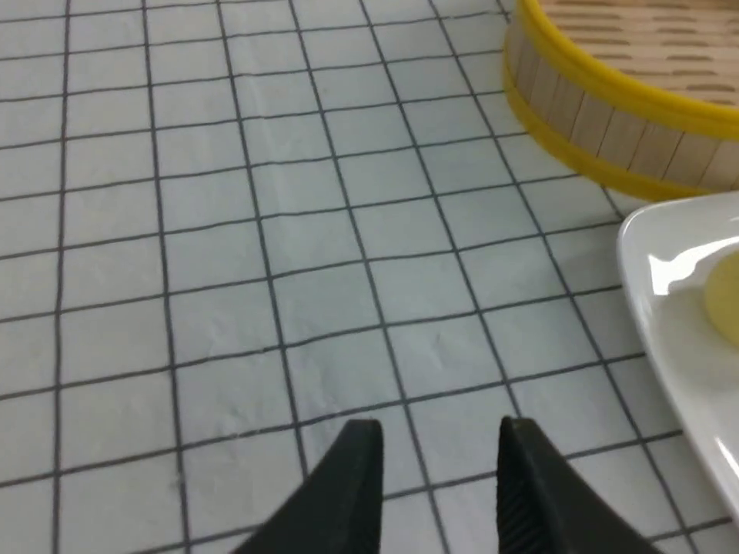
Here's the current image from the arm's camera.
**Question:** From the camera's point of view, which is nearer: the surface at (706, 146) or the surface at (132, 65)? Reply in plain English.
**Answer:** Checking the surface at (706, 146) against the surface at (132, 65), the one with less depth is the surface at (706, 146).

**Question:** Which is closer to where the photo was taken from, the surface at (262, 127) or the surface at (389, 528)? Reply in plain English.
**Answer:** Of the surface at (262, 127) and the surface at (389, 528), nearest the camera position is the surface at (389, 528).

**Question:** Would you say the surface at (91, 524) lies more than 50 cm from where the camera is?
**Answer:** no

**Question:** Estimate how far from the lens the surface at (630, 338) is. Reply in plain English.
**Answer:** The scene depth at the surface at (630, 338) is 33.0 cm.

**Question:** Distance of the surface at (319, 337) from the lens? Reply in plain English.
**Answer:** The surface at (319, 337) lies at roughly 33.1 cm from the camera.

